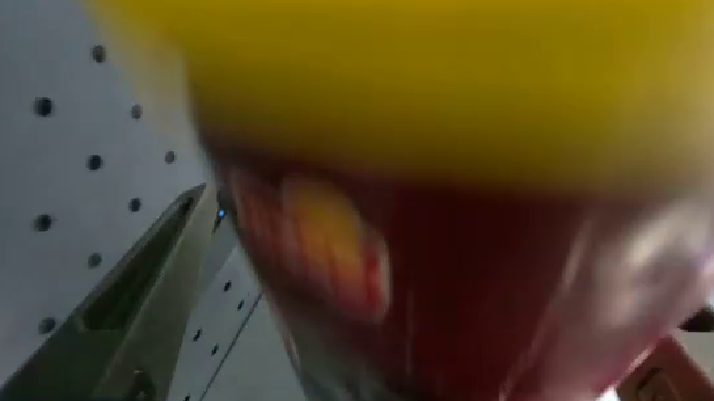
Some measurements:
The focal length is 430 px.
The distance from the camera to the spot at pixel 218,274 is 20.4cm.
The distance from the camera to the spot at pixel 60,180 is 13.1cm.
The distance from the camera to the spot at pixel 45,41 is 11.9cm.
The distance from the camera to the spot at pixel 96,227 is 14.4cm.
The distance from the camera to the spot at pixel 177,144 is 17.3cm.
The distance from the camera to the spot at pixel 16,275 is 12.3cm.
